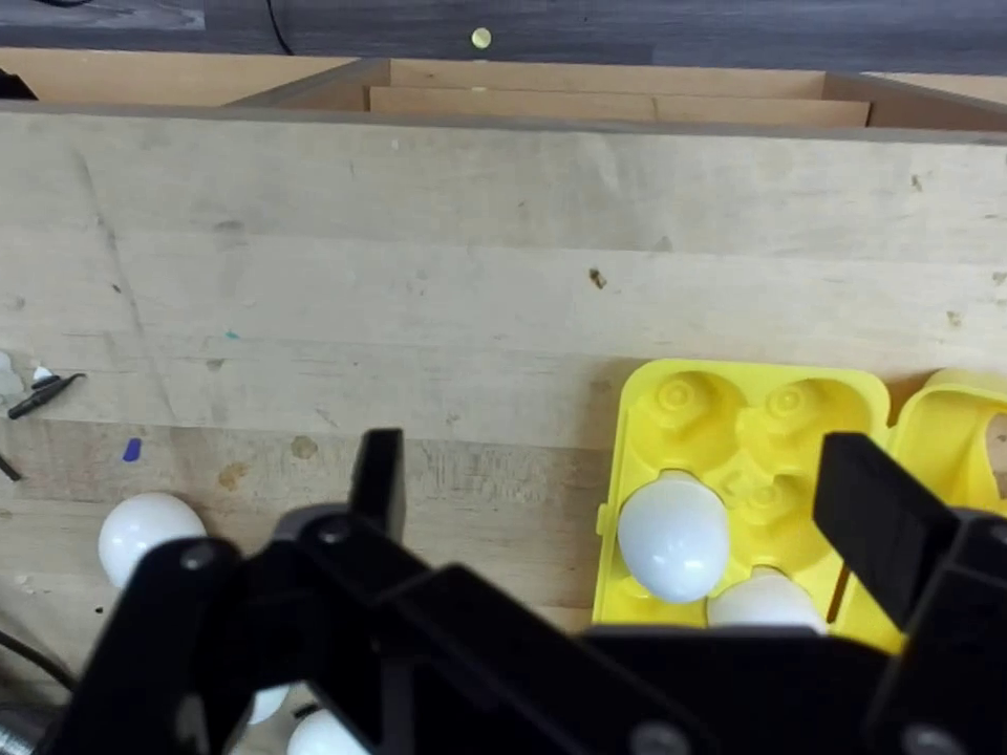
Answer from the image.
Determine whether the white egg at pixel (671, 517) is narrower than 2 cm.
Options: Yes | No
No
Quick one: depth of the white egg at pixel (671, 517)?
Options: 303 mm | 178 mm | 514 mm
303 mm
